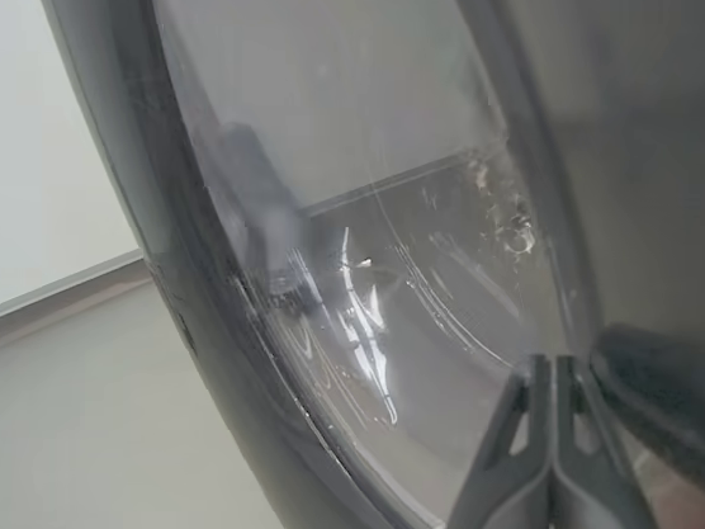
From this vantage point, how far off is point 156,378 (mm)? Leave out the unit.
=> 861
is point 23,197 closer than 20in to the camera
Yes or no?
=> No
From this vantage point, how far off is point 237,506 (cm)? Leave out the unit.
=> 62.2
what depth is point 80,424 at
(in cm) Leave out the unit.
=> 80.8
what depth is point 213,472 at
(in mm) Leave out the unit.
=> 675
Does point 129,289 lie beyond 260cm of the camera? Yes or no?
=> No
